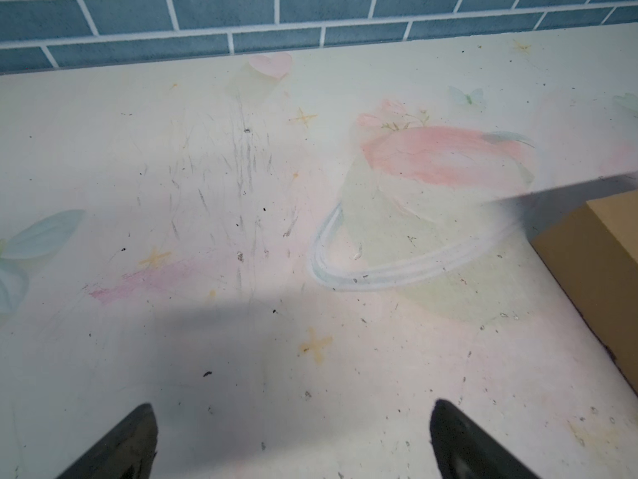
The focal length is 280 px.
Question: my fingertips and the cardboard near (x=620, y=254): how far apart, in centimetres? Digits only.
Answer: 23.1

